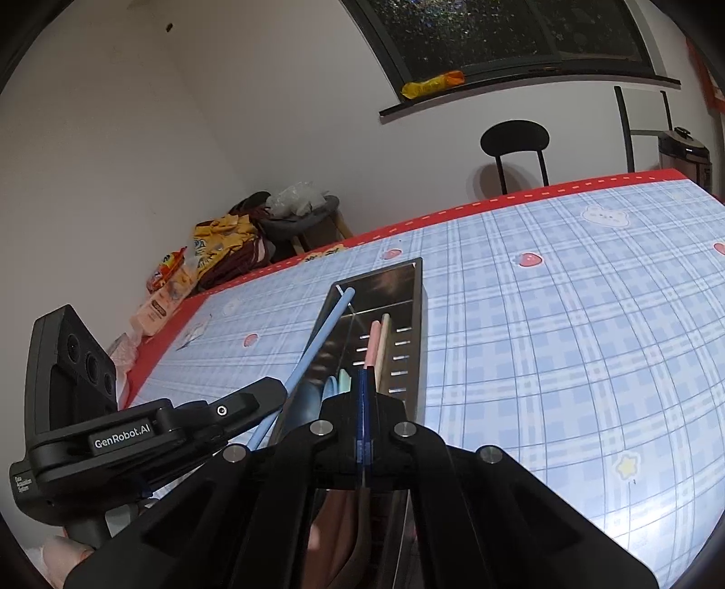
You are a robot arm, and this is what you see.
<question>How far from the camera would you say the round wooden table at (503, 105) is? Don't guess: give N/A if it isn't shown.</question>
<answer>N/A</answer>
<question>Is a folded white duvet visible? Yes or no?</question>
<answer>no</answer>
